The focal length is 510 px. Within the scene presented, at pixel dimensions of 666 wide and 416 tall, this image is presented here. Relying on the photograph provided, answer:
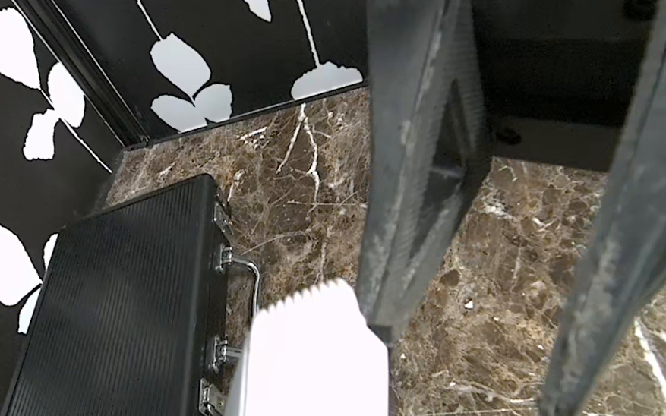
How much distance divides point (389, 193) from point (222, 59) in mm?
700

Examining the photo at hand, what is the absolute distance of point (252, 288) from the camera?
519 mm

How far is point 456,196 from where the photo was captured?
14.1cm

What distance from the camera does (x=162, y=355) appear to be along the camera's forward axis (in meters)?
0.418

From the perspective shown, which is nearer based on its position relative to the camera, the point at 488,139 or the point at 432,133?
the point at 432,133

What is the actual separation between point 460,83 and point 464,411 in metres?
0.313

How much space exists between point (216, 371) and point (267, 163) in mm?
282

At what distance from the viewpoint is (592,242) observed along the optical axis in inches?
3.68

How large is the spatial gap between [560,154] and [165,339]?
0.374 m

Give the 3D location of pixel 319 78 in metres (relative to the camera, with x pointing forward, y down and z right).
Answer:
(0.771, -0.175, -0.025)

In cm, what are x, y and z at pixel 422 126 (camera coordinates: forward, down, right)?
(11.3, -1.6, 1.8)

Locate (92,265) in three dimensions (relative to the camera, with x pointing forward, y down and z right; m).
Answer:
(0.525, 0.058, -0.260)

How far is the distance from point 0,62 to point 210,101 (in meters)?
0.291

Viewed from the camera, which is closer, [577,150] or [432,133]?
[432,133]

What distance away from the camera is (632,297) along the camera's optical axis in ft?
0.303

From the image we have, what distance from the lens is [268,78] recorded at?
77.6cm

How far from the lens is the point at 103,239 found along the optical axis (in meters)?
0.547

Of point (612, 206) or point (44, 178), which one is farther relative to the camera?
point (44, 178)

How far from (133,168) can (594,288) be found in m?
0.743

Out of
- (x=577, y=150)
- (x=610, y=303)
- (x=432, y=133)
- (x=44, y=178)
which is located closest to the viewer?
(x=610, y=303)

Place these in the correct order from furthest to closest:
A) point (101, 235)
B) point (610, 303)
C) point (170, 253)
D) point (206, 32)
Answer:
point (206, 32) > point (101, 235) > point (170, 253) > point (610, 303)

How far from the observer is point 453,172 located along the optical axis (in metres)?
0.138

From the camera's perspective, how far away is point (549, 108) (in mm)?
134
